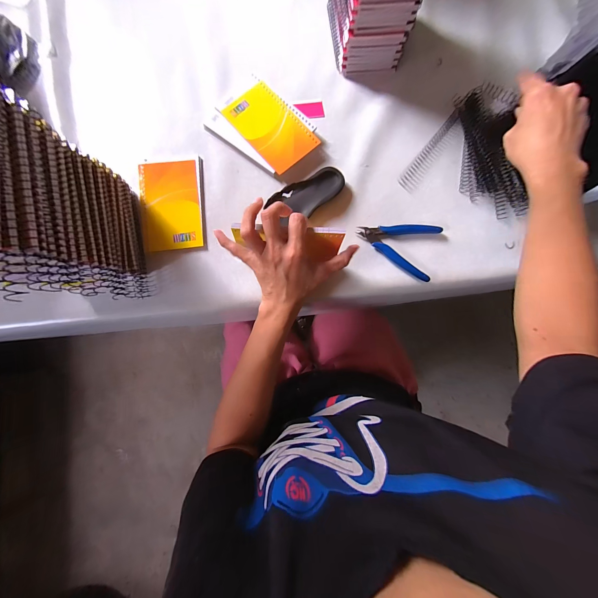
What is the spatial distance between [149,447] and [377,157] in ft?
4.151

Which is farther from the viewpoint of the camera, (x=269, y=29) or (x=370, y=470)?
(x=269, y=29)

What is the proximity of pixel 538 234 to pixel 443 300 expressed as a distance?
889 millimetres

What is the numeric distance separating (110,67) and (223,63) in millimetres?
162

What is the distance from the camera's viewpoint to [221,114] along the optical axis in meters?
0.380

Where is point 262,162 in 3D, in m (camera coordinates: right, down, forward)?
(-0.053, -0.197, 0.377)

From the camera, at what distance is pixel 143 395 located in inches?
43.53

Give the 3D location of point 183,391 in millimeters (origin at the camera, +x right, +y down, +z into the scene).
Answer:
(-480, 385, 1085)

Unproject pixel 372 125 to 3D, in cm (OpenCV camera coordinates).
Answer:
(11.5, -27.0, 40.6)

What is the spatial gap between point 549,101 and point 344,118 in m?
0.245

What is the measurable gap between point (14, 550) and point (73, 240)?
4.525ft

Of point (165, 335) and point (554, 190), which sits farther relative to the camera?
point (165, 335)

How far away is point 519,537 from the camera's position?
0.172 metres

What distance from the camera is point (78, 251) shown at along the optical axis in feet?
0.800

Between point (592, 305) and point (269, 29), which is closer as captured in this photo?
point (592, 305)

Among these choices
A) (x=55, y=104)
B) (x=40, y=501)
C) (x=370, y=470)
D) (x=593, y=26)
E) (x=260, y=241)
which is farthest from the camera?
(x=40, y=501)

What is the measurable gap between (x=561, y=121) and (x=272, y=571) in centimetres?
46.5

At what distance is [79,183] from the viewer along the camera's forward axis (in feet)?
0.874

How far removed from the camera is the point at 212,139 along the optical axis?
0.383 metres

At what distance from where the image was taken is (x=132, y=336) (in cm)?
108.6

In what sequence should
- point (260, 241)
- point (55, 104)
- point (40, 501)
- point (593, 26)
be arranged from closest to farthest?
point (260, 241)
point (593, 26)
point (55, 104)
point (40, 501)

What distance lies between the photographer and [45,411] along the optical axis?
1.040 metres

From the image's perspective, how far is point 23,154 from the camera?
201mm
